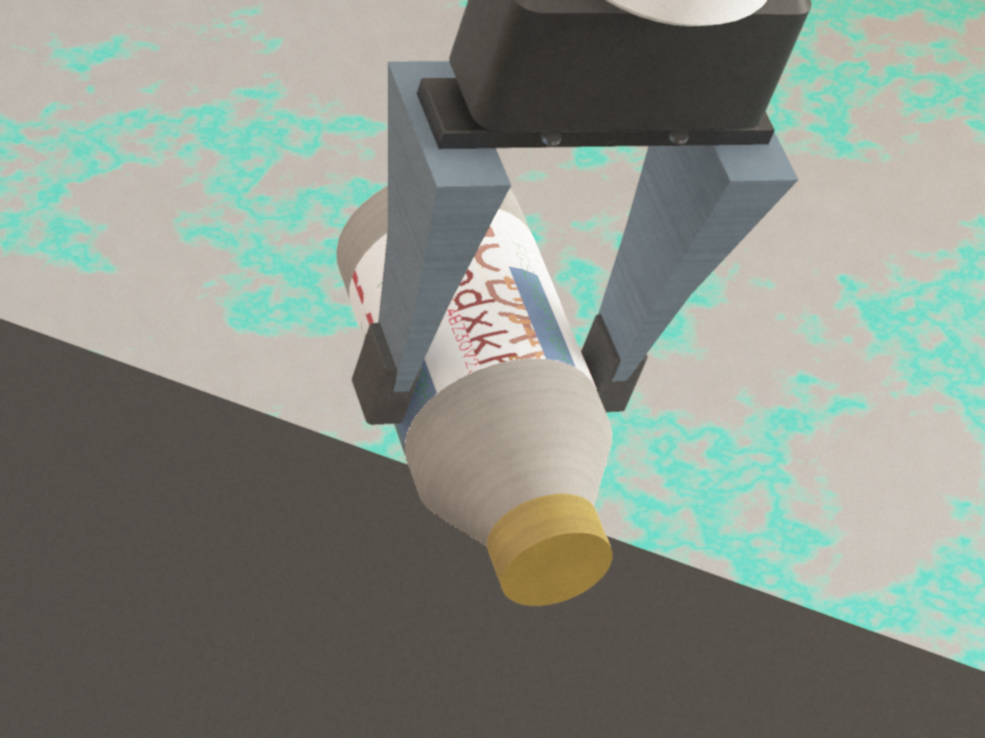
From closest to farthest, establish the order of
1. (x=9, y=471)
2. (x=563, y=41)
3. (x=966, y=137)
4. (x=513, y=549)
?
1. (x=563, y=41)
2. (x=513, y=549)
3. (x=9, y=471)
4. (x=966, y=137)

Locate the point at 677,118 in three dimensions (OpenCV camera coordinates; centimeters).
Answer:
(4.5, -6.0, 68.7)

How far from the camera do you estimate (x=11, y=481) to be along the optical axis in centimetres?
110.1

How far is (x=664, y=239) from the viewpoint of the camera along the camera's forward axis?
73.5cm

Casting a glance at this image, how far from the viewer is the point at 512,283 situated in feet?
2.506

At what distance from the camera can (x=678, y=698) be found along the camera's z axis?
1.010m

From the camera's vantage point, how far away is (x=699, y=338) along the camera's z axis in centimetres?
218.4

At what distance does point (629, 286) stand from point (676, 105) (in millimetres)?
83

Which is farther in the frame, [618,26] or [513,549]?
[513,549]

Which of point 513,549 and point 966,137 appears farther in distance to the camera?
point 966,137

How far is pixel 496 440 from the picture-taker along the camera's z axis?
735 mm

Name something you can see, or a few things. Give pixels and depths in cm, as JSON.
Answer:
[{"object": "bottle", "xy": [500, 409], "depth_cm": 73.5}]

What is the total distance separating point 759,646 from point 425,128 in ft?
1.306

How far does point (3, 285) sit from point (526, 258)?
1.512 meters

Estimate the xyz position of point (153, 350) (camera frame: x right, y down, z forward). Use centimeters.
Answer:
(-25.8, -1.4, 217.3)

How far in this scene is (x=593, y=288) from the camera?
2.233 meters

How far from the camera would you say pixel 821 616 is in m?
1.043

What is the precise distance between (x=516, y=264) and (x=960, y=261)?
1.533 meters
